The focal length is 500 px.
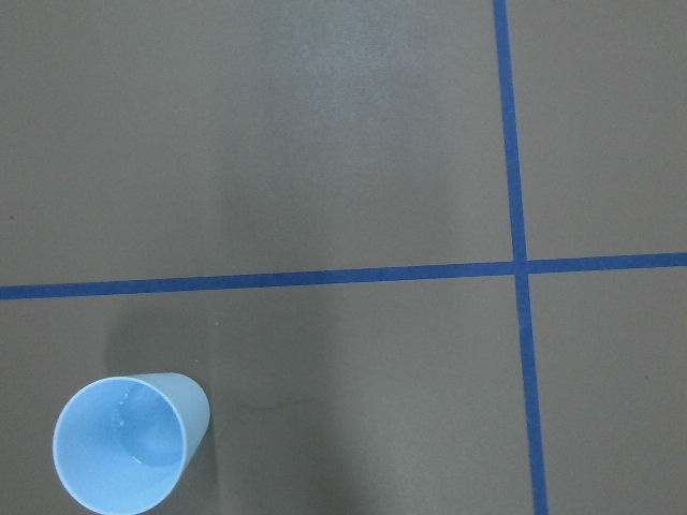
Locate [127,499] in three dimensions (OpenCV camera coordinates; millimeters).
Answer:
(-129, 145, 294)

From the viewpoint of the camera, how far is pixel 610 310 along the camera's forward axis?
36.6 centimetres

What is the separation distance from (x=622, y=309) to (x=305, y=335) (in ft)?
0.771

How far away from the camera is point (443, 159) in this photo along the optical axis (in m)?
0.376

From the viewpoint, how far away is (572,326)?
36.5cm

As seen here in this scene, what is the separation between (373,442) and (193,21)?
0.349 meters

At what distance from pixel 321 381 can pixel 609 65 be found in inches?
12.79

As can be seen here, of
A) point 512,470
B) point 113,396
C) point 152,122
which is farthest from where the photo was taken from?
point 152,122

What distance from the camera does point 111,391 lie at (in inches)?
12.56

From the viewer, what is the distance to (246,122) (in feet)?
1.247

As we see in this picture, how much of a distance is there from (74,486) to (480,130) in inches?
14.06

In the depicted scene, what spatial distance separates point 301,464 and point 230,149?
240 millimetres

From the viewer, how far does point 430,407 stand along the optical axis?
362 mm

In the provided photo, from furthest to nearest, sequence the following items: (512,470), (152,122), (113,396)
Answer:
(152,122), (512,470), (113,396)

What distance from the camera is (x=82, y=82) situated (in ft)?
1.262

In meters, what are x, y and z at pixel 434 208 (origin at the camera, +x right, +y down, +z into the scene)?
(0.068, -0.035, 0.373)

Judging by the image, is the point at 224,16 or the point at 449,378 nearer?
the point at 449,378

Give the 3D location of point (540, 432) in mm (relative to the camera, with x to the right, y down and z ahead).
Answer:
(143, 129, 359)

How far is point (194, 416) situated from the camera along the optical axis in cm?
31.5

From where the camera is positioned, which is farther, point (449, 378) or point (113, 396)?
point (449, 378)

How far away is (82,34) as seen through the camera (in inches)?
15.27

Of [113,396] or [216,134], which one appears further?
[216,134]

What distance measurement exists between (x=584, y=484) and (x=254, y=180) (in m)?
0.329
